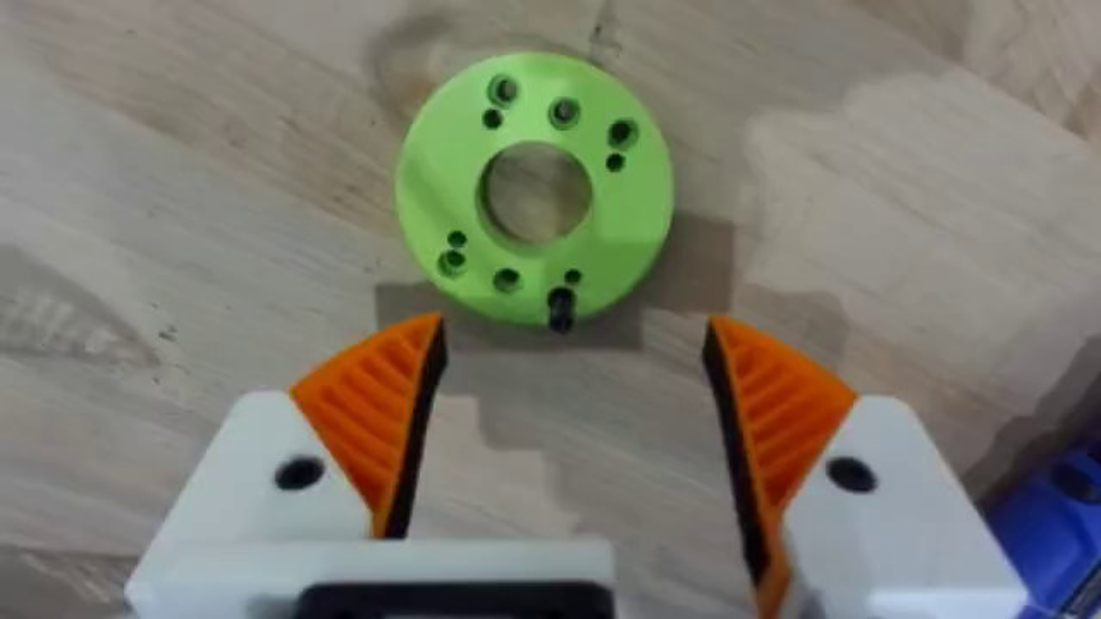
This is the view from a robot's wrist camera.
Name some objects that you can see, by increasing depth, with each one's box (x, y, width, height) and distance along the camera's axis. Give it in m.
1. green ring: [396, 53, 277, 272], 0.197 m
2. blue plastic object: [987, 445, 114, 174], 0.239 m

